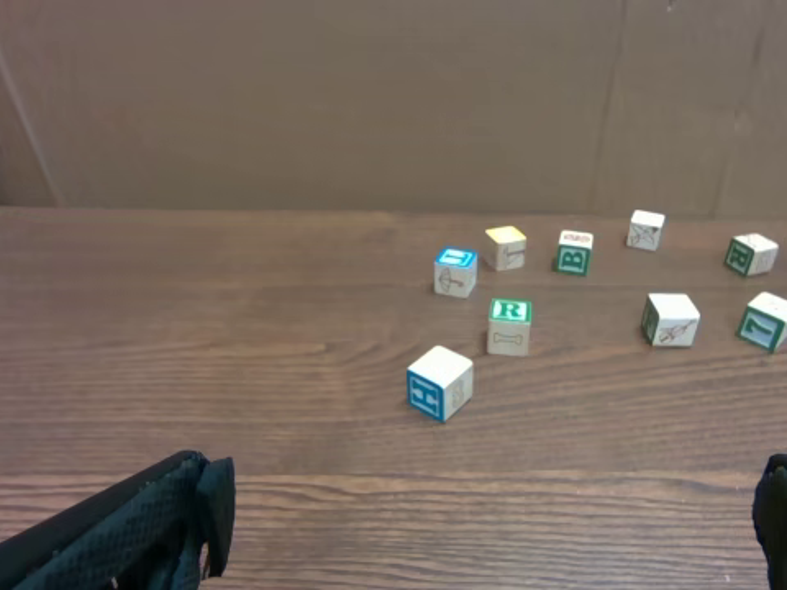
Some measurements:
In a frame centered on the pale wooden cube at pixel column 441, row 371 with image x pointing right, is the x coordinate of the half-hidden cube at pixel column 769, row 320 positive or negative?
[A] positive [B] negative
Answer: [A] positive
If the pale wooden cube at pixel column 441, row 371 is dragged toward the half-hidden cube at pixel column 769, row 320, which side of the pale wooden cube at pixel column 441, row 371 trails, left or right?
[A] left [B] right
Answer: [A] left
